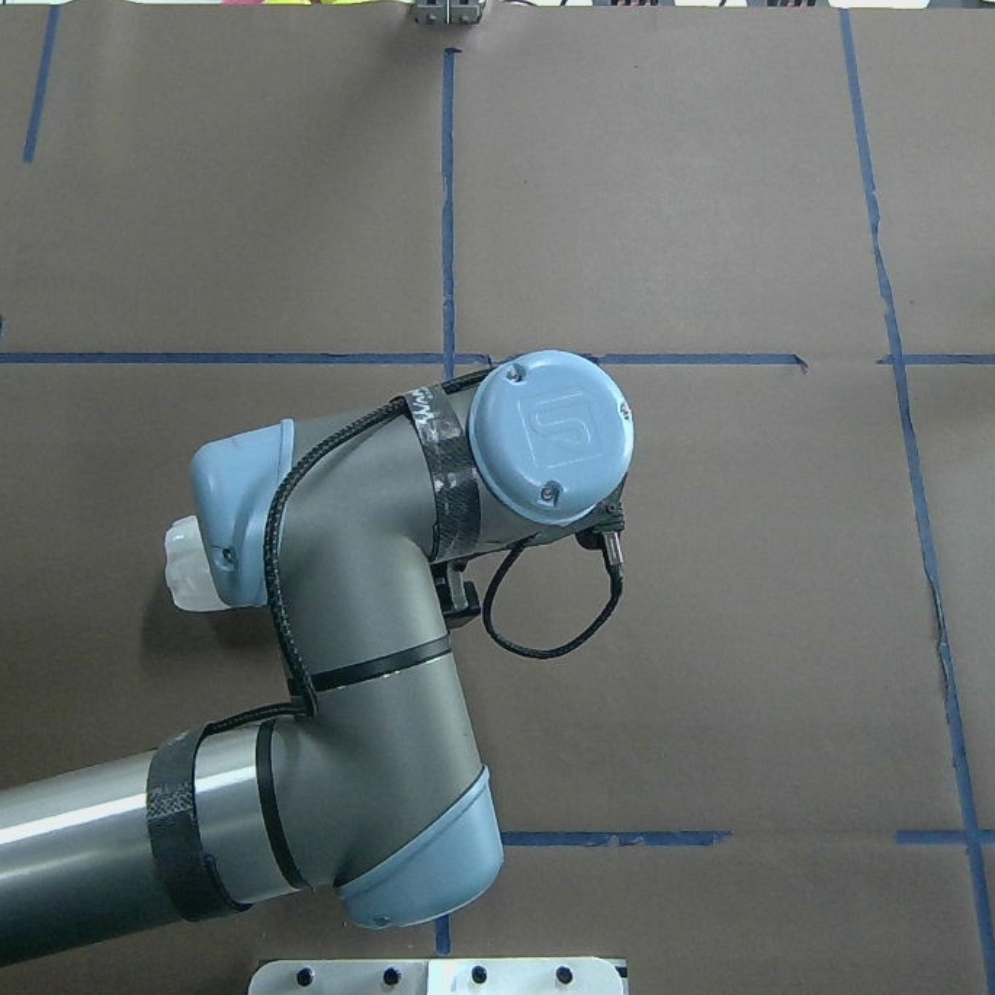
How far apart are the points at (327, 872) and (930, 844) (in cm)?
53.0
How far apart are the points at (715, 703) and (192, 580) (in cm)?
41.3
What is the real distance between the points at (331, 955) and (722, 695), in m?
0.348
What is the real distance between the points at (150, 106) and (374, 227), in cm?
26.1
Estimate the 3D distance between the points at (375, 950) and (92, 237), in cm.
66.1
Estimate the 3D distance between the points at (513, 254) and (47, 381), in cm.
43.1
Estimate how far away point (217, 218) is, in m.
0.943
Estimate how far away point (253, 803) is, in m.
0.422
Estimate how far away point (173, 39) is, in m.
1.023
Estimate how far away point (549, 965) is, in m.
0.716
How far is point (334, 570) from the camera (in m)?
0.428
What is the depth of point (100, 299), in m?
0.912
